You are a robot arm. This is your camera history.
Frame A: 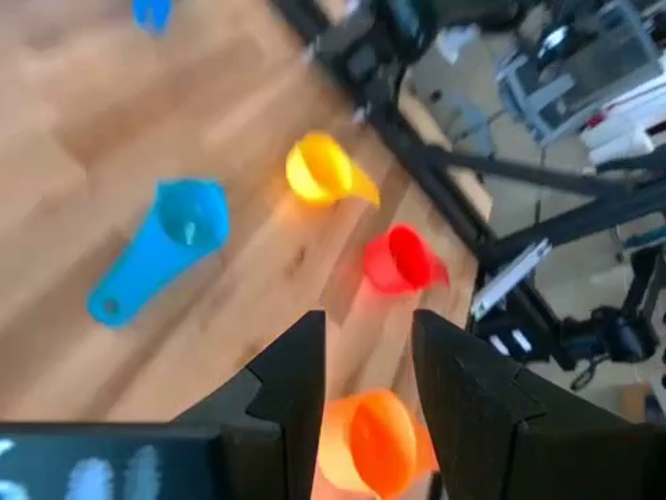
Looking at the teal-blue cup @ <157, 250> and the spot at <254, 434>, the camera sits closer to the spot at <254, 434>.
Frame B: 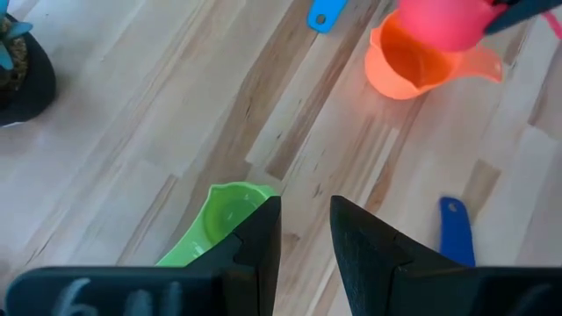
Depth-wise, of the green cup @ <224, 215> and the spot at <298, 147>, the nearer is the green cup @ <224, 215>.
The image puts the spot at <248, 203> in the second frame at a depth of 10.2 inches.
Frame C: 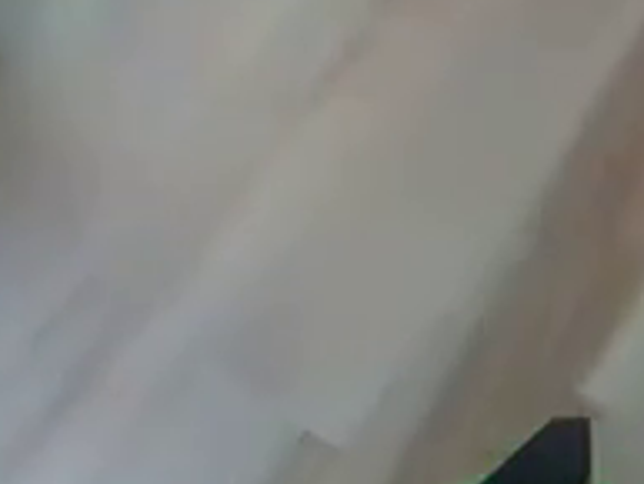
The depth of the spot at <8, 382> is 12.4 inches.
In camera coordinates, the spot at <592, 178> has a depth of 11.8 inches.
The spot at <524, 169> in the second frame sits 12.7 inches from the camera.
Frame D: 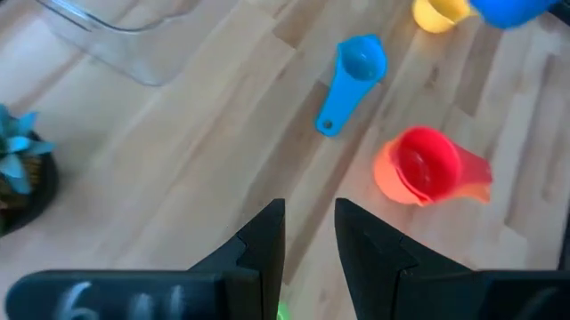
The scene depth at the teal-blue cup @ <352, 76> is 13.7 inches.
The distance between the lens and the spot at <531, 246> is 15.0 inches.
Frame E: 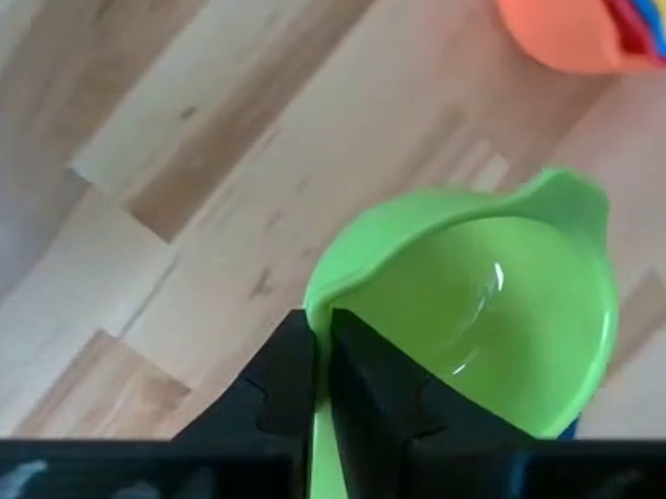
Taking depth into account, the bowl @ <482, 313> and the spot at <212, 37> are 4.9 inches apart.
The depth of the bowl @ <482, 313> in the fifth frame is 5.3 inches.
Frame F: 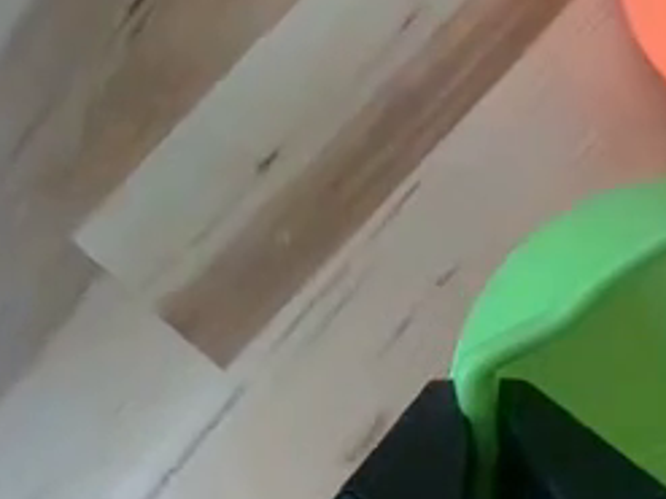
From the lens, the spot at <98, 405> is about 7.7 inches away.
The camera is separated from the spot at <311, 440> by 8.1 inches.
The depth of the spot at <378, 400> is 8.2 inches.
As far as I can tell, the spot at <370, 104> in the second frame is 12.4 inches from the camera.
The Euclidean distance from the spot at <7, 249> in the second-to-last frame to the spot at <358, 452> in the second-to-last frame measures 5.8 inches.
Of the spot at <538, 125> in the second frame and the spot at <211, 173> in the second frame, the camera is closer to the spot at <211, 173> in the second frame.
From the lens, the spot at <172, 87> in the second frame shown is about 11.6 inches away.
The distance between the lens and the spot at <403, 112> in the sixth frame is 7.8 inches.
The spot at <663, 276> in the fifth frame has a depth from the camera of 10.5 inches.
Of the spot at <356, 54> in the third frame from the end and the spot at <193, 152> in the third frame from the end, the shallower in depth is the spot at <193, 152> in the third frame from the end.
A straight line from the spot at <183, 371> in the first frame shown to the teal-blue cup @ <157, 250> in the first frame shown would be 3.7 inches long.
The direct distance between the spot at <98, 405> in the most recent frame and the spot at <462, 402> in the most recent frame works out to 4.7 inches.
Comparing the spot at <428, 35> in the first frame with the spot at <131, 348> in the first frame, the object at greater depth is the spot at <428, 35> in the first frame.
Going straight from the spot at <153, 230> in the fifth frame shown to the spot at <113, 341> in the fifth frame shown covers 1.8 inches.
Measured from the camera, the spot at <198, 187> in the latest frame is 7.6 inches away.
